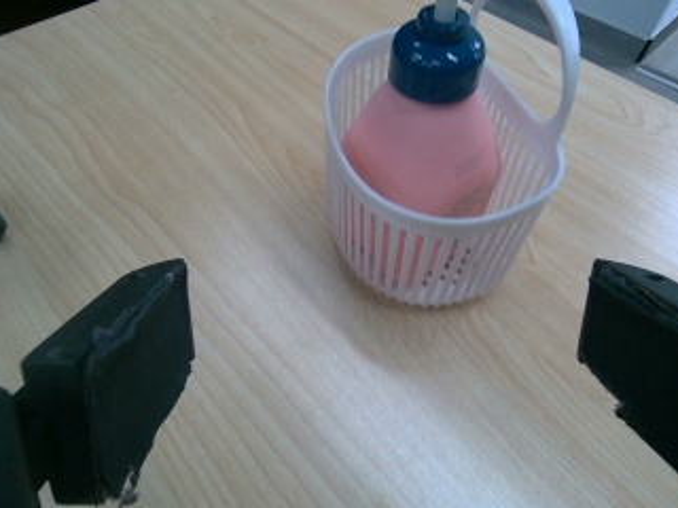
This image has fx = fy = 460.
[INFO] the basket handle at (x=571, y=62) z-depth: 18.4 centimeters.
[INFO] which nearer the spot at pixel (x=348, y=466) or the spot at pixel (x=106, y=276): The spot at pixel (x=348, y=466).
[INFO] camera depth of the spot at pixel (x=26, y=147): 34.1 centimeters.
[INFO] the spot at pixel (x=638, y=259)/the spot at pixel (x=458, y=193) farther from lens: The spot at pixel (x=638, y=259).
[INFO] camera range to the spot at pixel (x=456, y=305): 26.0 centimeters.
[INFO] the spot at pixel (x=327, y=282) depth value: 27.0 centimeters.
[INFO] the spot at pixel (x=638, y=259) to the basket handle at (x=571, y=62) dist: 15.3 centimeters.
